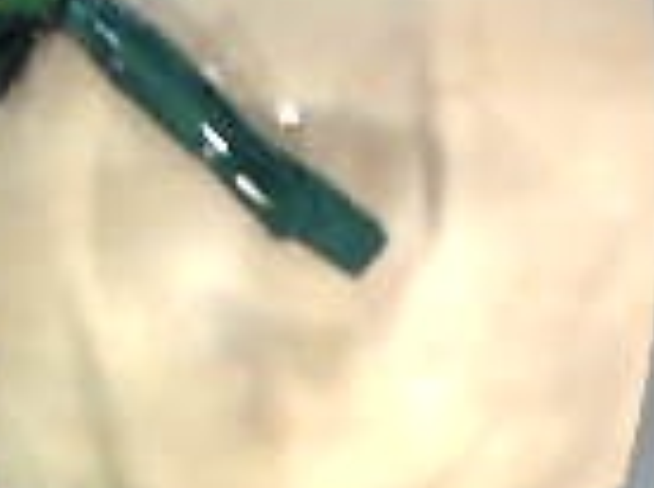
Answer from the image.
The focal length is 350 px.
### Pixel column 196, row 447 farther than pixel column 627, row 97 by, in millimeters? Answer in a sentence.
My estimate is 81 millimetres.

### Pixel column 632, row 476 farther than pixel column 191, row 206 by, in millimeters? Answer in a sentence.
My estimate is 393 millimetres.

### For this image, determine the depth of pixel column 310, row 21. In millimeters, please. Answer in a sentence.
Its depth is about 214 millimetres.

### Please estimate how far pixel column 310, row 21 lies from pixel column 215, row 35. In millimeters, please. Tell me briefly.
Best guess: 62 millimetres.

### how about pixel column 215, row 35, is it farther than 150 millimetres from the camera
Yes.

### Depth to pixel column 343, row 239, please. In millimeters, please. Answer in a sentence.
It's about 206 millimetres away.

